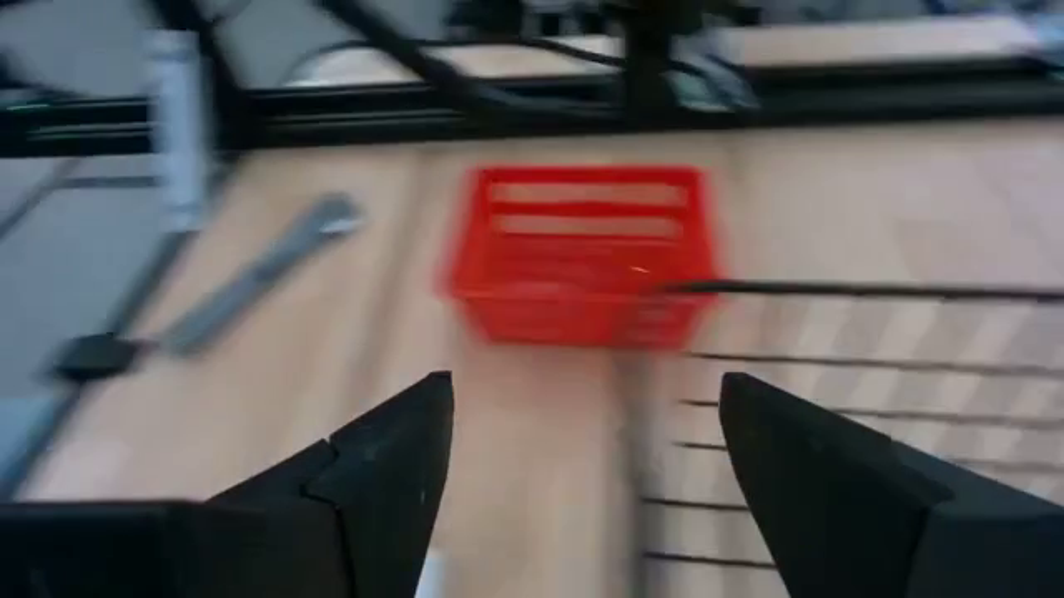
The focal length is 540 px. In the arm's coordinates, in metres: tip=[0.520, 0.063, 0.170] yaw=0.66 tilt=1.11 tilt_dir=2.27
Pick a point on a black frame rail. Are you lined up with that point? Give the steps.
Black frame rail: at (1021, 366)
Where the gripper would land if it went straight down: below the image
Offset right in the image ≈ 0.242 m
Offset up in the image ≈ 0.113 m
Image right, in the arm's axes = (cos(yaw), sin(yaw)) = (cos(0.66), sin(0.66)) = (0.790, 0.613)
Image up, in the arm's axes = (-sin(yaw), cos(yaw)) = (-0.613, 0.790)
Move = offset right · image right + offset up · image up = 0.242 · (0.790, 0.613) + 0.113 · (-0.613, 0.790) = (0.122, 0.238) m
Target = tip + move = (0.520, 0.063) + (0.122, 0.238) = (0.642, 0.301) m
Length of the move = √(0.122² + 0.238²) = 0.267 m
Lined up (within 0.02 m)? 0.267 ≥ 0.02, so no
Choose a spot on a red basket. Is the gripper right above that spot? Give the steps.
Red basket: at (582, 233)
Where the gripper would land if it went straight down: below the image
Offset right in the image ≈ 0.009 m
Offset up in the image ≈ 0.225 m
Image right, in the arm's axes = (cos(yaw), sin(yaw)) = (cos(0.66), sin(0.66)) = (0.790, 0.613)
Image up, in the arm's axes = (-sin(yaw), cos(yaw)) = (-0.613, 0.790)
Move = offset right · image right + offset up · image up = 0.009 · (0.790, 0.613) + 0.225 · (-0.613, 0.790) = (-0.131, 0.183) m
Target = tip + move = (0.520, 0.063) + (-0.131, 0.183) = (0.389, 0.246) m
Length of the move = √((-0.131)² + 0.183²) = 0.225 m
Lined up (within 0.02 m)? 0.225 ≥ 0.02, so no
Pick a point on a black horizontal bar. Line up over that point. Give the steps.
Black horizontal bar: at (833, 362)
Where the gripper would land if it went straight down: below the image
Offset right in the image ≈ 0.144 m
Offset up in the image ≈ 0.121 m
Image right, in the arm's axes = (cos(yaw), sin(yaw)) = (cos(0.66), sin(0.66)) = (0.790, 0.613)
Image up, in the arm's axes = (-sin(yaw), cos(yaw)) = (-0.613, 0.790)
Move = offset right · image right + offset up · image up = 0.144 · (0.790, 0.613) + 0.121 · (-0.613, 0.790) = (0.040, 0.184) m
Target = tip + move = (0.520, 0.063) + (0.040, 0.184) = (0.560, 0.247) m
Length of the move = √(0.040² + 0.184²) = 0.188 m
Lined up before moving (within 0.02 m)? 0.188 ≥ 0.02, so no
